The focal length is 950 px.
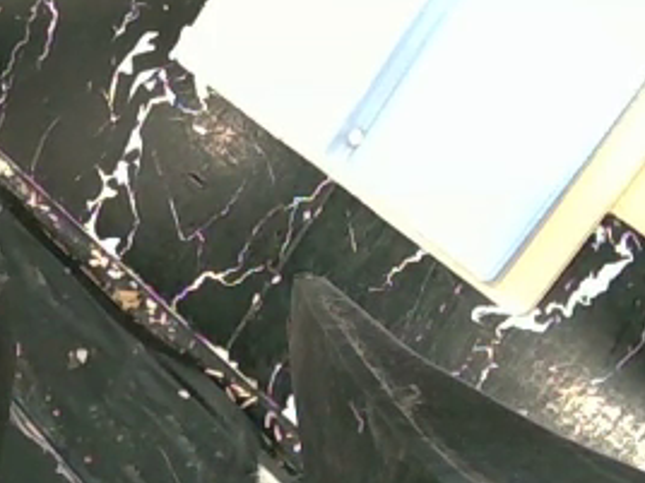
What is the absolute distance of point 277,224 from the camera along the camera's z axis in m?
0.343

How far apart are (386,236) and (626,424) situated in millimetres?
91

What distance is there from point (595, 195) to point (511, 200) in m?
0.024

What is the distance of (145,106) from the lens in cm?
37.0

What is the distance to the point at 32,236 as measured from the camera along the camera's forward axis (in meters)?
0.398

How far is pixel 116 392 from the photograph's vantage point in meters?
0.377

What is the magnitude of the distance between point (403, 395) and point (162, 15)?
29.7 centimetres

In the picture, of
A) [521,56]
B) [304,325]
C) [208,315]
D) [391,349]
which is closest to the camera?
[391,349]

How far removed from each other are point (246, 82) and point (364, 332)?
23.8 cm

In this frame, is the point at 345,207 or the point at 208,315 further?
the point at 208,315

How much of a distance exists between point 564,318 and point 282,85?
122 mm

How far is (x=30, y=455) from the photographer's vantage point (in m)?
0.393

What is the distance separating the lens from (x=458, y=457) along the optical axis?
84mm

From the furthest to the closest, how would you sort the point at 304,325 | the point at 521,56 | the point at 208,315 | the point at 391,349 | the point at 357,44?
the point at 208,315, the point at 357,44, the point at 521,56, the point at 304,325, the point at 391,349

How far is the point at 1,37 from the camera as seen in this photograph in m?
0.406

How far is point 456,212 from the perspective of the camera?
1.014 ft

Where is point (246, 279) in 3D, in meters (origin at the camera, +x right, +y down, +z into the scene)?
(-0.028, 0.014, 0.348)

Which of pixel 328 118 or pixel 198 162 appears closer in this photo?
pixel 328 118

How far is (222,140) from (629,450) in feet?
0.554

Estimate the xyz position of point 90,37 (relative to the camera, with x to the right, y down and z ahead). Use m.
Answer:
(-0.097, -0.086, 0.383)

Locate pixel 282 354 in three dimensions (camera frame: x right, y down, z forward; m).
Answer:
(-0.015, 0.040, 0.341)

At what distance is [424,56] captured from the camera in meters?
0.315

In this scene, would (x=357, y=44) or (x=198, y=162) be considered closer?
(x=357, y=44)
